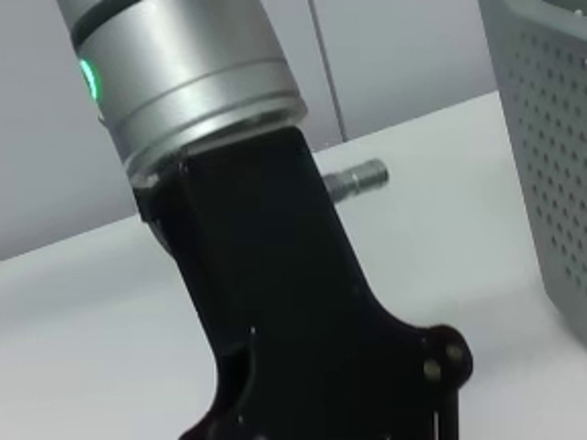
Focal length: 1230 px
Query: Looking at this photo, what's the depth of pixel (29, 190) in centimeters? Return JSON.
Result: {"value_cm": 82.1}
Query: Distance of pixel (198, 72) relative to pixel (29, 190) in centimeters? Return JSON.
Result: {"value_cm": 48.4}
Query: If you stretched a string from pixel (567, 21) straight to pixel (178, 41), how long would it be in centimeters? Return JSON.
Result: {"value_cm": 14.3}
